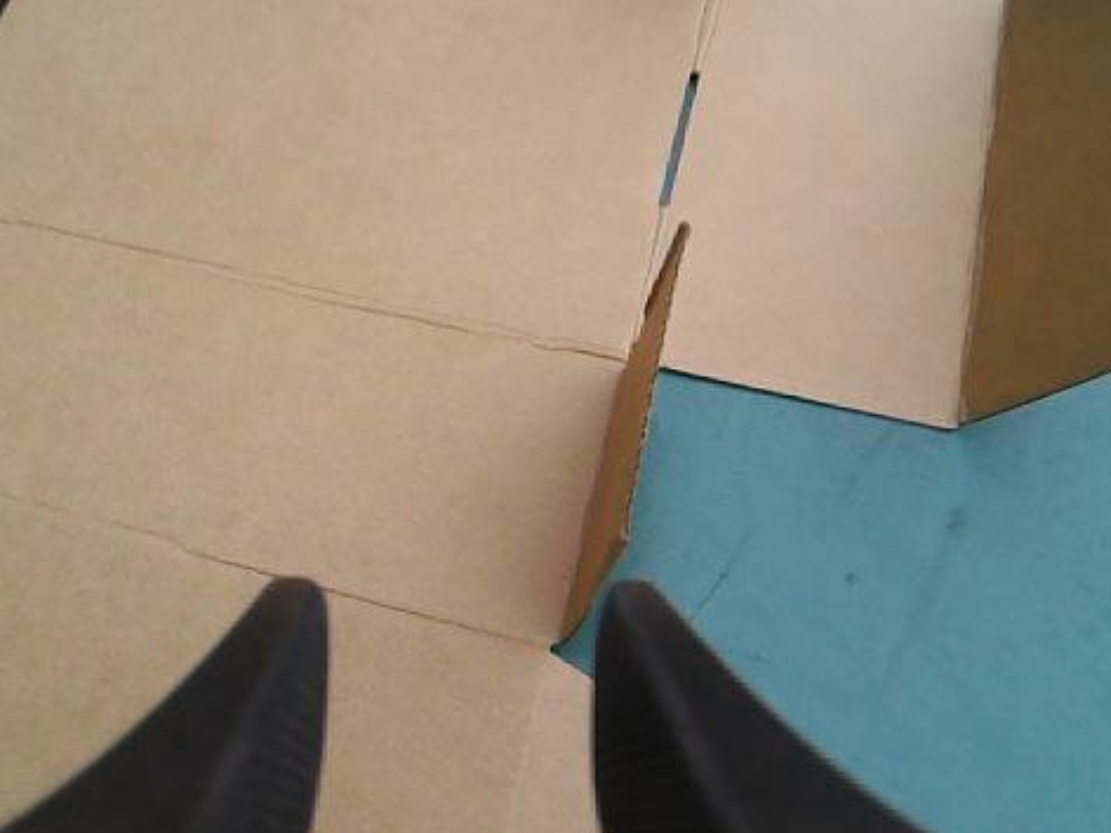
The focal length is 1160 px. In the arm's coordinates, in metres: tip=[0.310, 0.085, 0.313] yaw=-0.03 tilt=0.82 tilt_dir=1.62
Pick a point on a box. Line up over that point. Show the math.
Box: pixel (285, 130)
Where the gripper would land: (513, 828)
Error right in the picture ≈ -0.082 m
Error up in the picture ≈ 0.241 m
Picture right, in the arm's axes = (cos(yaw), sin(yaw)) = (cos(-0.03), sin(-0.03)) = (1.000, -0.030)
Picture up, in the arm's axes = (-sin(yaw), cos(yaw)) = (0.030, 1.000)
Move = error right * picture right + error up * picture up = -0.082 * (1.000, -0.030) + 0.241 * (0.030, 1.000) = (-0.075, 0.243) m
Goal = tip + move = (0.310, 0.085) + (-0.075, 0.243) = (0.235, 0.328) m
Length of the move = sqrt((-0.075)^2 + 0.243^2) = 0.254 m
Lined up to begin with (within 0.02 m)? 0.254 >= 0.02, so no
